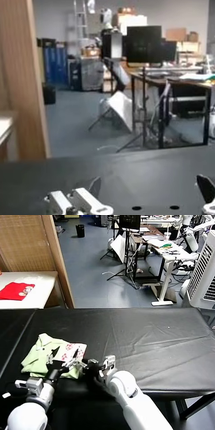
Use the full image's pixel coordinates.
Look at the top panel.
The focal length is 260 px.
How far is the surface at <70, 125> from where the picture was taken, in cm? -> 372.9 cm
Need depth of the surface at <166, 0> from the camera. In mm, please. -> 7492 mm
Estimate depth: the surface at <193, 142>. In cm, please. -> 288.8 cm
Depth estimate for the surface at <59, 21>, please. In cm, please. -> 776.7 cm
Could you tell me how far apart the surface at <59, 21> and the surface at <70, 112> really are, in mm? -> 4199 mm
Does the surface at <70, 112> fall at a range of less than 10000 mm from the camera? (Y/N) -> Y
